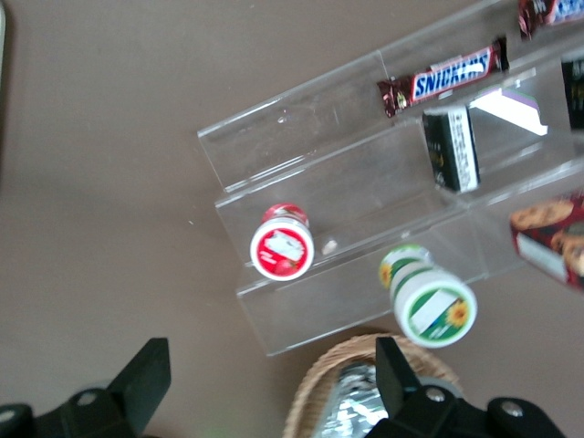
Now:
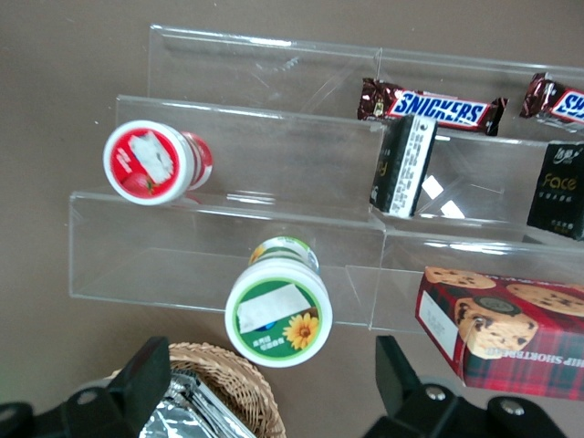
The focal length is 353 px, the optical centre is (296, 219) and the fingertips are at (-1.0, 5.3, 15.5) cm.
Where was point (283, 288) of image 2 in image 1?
[434, 295]
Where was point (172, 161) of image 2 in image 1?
[300, 241]
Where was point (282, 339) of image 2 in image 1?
[447, 326]
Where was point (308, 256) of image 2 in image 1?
[423, 254]
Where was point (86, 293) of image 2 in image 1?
[277, 349]
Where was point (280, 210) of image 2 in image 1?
[380, 228]
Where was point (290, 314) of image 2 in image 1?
[446, 308]
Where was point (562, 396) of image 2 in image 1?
out of view
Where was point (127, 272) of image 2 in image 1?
[298, 323]
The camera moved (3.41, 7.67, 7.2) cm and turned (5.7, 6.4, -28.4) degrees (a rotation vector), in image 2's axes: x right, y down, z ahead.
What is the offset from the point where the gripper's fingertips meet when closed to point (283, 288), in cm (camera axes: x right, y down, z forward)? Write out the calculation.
Match in image 1: (434, 295)
Lens distortion: small
With the camera's turn undone = (434, 295) rotated by (-5.7, -6.4, 28.4) degrees = (335, 376)
Parallax in y = 376 − 288 = 88 px
Pixels from centre = 376 − 219 = 157 px
Depth = (focal length × move down − pixels from centre × move ahead) / parallax = (353 × 7.67 − 157 × 7.2) / 88 = (2707.51 − 1130.4) / 88 = 1577.11 / 88 = 17.9 cm
Right of the camera = (x − centre x) × depth / focal length = (283 − 296) × 17.9 / 353 = -0.7 cm
Down from the camera = (y − centre y) × depth / focal length = (288 − 219) × 17.9 / 353 = 3.5 cm
Offset = (right, down, depth) − fingertips = (-0.7, 3.5, 17.9) − (-1.0, 5.3, 15.5) = (0.3, -1.8, 2.4) cm
Between the fingers? no
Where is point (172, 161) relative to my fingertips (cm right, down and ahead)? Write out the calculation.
Match in image 1: (300, 241)
Lens distortion: small
With the camera's turn undone = (300, 241) rotated by (-5.7, -6.4, 28.4) degrees = (242, 265)
Parallax in y = 265 − 161 = 104 px
Pixels from centre = 265 − 219 = 46 px
Depth = (focal length × move down − pixels from centre × move ahead) / parallax = (353 × 7.67 − 46 × 7.2) / 104 = (2707.51 − 331.2) / 104 = 2376.31 / 104 = 22.8 cm
Right of the camera = (x − centre x) × depth / focal length = (172 − 296) × 22.8 / 353 = -8.0 cm
Down from the camera = (y − centre y) × depth / focal length = (161 − 219) × 22.8 / 353 = -3.7 cm
Offset = (right, down, depth) − fingertips = (-8.0, -3.7, 22.8) − (-1.0, 5.3, 15.5) = (-7.0, -9.0, 7.3) cm
Between the fingers? no
